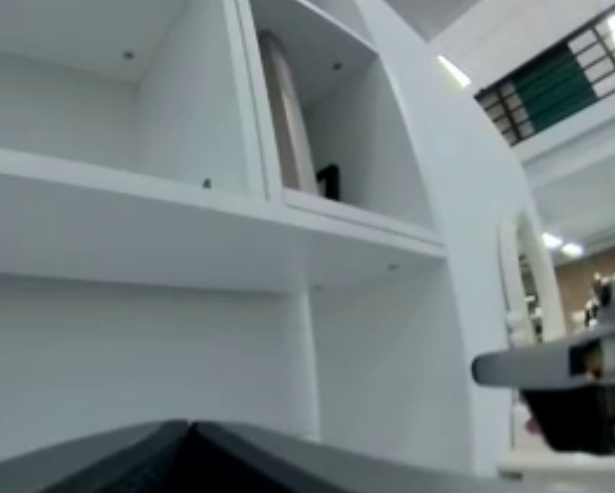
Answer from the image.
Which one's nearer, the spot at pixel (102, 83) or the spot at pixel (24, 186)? The spot at pixel (24, 186).
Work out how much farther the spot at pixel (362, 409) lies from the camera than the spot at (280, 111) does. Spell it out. Eleven centimetres.
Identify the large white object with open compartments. It is a white shelving unit.
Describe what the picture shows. A tilted, low view looks up at a mostly empty white shelving unit in a large indoor space, with an arched white frame, ceiling lights and a green panel to the right and dark gripper parts at the edges.
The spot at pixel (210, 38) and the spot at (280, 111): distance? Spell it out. Twelve centimetres.
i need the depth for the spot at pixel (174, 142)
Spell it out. Thirty-six centimetres.
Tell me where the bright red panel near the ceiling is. The panel near the ceiling is green, not red, and it is in the upper right behind a dark grid.
